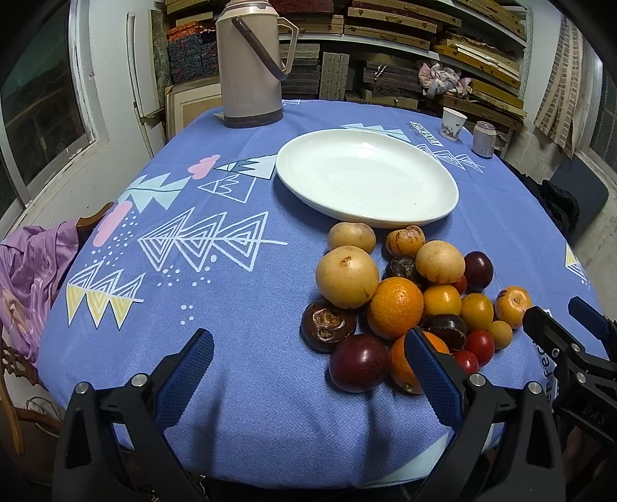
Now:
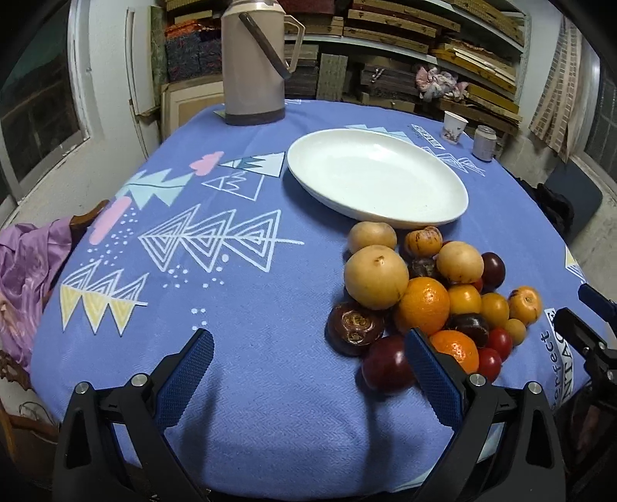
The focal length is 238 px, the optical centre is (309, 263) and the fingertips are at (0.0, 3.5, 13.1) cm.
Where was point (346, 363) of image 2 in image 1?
[317, 359]
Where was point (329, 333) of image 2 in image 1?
[302, 329]
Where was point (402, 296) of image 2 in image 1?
[371, 296]
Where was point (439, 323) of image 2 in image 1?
[410, 323]
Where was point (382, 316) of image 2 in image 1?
[356, 314]
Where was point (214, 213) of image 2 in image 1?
[207, 216]
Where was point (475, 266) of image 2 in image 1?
[454, 265]
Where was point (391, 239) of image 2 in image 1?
[369, 240]
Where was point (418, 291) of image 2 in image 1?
[388, 291]
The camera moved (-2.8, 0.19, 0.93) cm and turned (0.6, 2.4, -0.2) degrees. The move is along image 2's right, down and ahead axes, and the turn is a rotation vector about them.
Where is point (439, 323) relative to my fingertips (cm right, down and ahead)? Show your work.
Same point in image 1: (410, 323)
Lens distortion: too large to triangulate
Depth ≈ 14.8 cm
Right of the camera ≈ 9.3 cm
Down from the camera ≈ 4.3 cm
From the fingertips = (right, down, depth) - fingertips = (9.3, 4.3, 14.8) - (0.0, 3.5, 13.1) = (9.3, 0.8, 1.7) cm
Between the fingers? no
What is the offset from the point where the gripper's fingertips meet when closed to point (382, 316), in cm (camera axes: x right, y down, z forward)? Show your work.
Same point in image 1: (356, 314)
Lens distortion: too large to triangulate
Depth ≈ 16.5 cm
Right of the camera ≈ 5.4 cm
Down from the camera ≈ 3.9 cm
From the fingertips = (right, down, depth) - fingertips = (5.4, 3.9, 16.5) - (0.0, 3.5, 13.1) = (5.4, 0.4, 3.4) cm
Between the fingers? no
